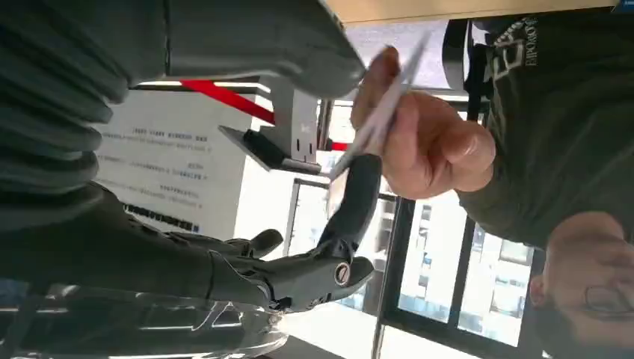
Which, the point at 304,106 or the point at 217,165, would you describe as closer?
the point at 304,106

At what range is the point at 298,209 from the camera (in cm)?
391.2

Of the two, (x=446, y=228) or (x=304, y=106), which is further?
(x=446, y=228)

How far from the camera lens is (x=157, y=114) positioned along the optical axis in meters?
3.291

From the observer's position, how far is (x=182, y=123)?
317.7 cm

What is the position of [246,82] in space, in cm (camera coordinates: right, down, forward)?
(-65.1, -90.8, 296.0)

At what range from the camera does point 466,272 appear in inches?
118.75

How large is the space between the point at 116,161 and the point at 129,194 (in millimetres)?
401

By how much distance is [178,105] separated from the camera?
3200mm

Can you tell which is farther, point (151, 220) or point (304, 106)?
point (151, 220)

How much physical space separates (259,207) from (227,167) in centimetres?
53.2

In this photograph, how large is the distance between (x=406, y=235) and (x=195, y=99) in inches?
97.60

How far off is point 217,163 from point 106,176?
149.2 centimetres

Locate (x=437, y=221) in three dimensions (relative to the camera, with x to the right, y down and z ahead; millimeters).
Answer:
(1211, 395, 3252)

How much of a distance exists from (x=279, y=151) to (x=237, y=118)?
1.907 metres

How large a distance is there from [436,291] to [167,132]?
312.5cm

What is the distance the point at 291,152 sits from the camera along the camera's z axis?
4.041 ft

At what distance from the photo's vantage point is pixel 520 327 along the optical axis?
2.850 metres

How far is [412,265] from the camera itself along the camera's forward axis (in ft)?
10.812

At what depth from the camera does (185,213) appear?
10.364 ft

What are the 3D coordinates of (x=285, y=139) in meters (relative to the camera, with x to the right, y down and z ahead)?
(-0.120, -0.162, 1.241)
